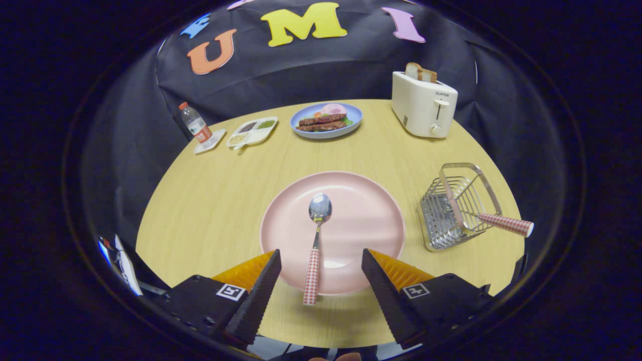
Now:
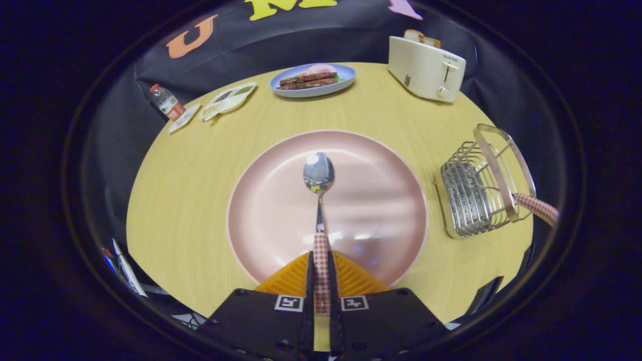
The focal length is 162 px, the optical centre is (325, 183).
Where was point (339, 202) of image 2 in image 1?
[341, 224]
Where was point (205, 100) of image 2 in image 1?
[230, 126]
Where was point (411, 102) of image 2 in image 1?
[407, 140]
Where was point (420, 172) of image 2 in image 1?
[405, 203]
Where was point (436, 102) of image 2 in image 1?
[430, 139]
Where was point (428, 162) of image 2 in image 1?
[414, 194]
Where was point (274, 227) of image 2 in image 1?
[293, 240]
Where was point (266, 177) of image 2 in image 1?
[289, 204]
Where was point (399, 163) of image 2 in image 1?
[387, 196]
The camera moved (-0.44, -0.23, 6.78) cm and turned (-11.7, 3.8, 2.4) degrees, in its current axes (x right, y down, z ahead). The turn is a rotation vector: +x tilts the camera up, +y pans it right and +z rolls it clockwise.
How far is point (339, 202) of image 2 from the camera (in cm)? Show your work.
Same point in image 1: (341, 224)
Lens distortion: too large to triangulate
Depth by eye ~ 15.9 cm
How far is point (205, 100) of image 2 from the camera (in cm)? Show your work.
Same point in image 1: (230, 126)
Lens distortion: too large to triangulate
Depth by eye ~ 38.2 cm
